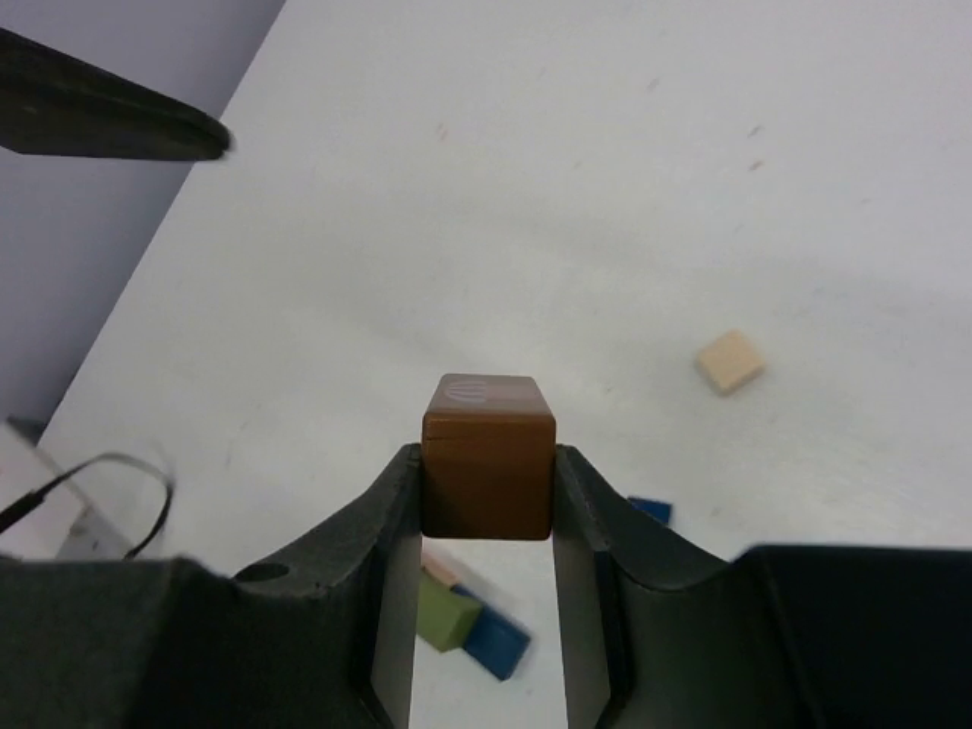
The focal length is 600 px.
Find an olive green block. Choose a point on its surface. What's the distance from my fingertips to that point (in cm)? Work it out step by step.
Where the fingertips would meet: at (492, 446), depth ≈ 14.9 cm
Olive green block: at (447, 614), depth ≈ 35.5 cm
Forward = object depth - fingertip depth = 35.5 - 14.9 = 20.6 cm
Right of the fingertips ≈ -2.9 cm
Down from the fingertips ≈ 12.5 cm
Straight-line distance = sqrt(forward^2 + right^2 + down^2) = sqrt(20.6^2 + (-2.9)^2 + 12.5^2) = 24.3 cm
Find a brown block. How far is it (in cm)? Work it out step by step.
Location: (488, 424)
Edge pixels: (423, 455), (554, 458)
Apparent size = sqrt((554 - 423)^2 + (458 - 455)^2) = 131 px
Physical size ≈ 2.9 cm
Depth = focal length * physical size / apparent size = 600 * 2.9 / 131 = 13.3 cm
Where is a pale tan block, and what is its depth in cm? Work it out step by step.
Location: (731, 360)
Edge pixels: (708, 378), (752, 346)
Apparent size = sqrt((752 - 708)^2 + (378 - 346)^2) = 54 px
Physical size ≈ 3.2 cm
Depth = focal length * physical size / apparent size = 600 * 3.2 / 54 = 35.6 cm
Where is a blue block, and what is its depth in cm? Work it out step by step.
Location: (497, 644)
Edge pixels: (466, 651), (497, 612)
Apparent size = sqrt((497 - 466)^2 + (651 - 612)^2) = 50 px
Physical size ≈ 3.1 cm
Depth = focal length * physical size / apparent size = 600 * 3.1 / 50 = 37.2 cm
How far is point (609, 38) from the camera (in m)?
0.48
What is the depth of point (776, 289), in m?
0.37
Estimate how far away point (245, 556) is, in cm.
48.2
